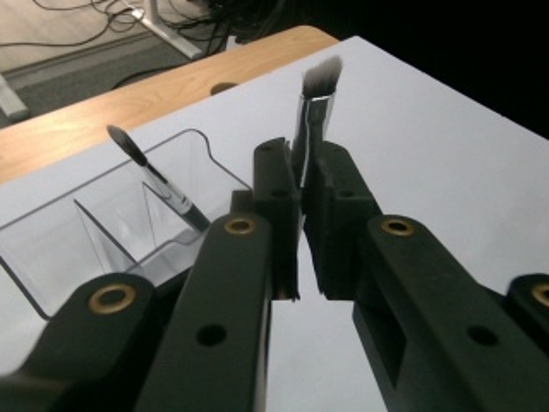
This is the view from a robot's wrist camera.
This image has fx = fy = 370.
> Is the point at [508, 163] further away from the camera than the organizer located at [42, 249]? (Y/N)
Y
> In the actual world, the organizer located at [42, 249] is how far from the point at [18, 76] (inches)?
approx 63.1 in
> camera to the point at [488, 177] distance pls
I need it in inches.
Somewhere near 15.9 in.
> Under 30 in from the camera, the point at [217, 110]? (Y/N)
Y
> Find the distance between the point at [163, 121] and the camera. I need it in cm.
It's roughly 39.8 cm from the lens.
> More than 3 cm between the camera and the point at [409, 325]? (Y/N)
Y
